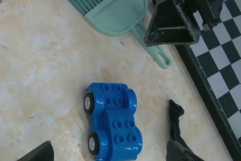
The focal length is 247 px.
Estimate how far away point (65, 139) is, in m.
0.280
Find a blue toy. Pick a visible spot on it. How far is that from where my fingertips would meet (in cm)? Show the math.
Where the fingertips would meet: pixel (109, 148), depth ≈ 14.9 cm
Blue toy: pixel (113, 123), depth ≈ 26.8 cm
Ahead = object depth − fingertip depth = 26.8 − 14.9 = 11.9 cm
Right of the fingertips ≈ 0.4 cm
Down from the fingertips ≈ -1.1 cm
Distance = √(ahead² + right² + down²) = √(11.9² + 0.4² + (-1.1)²) = 12.0 cm
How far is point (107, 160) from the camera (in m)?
0.272
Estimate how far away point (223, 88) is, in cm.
39.4
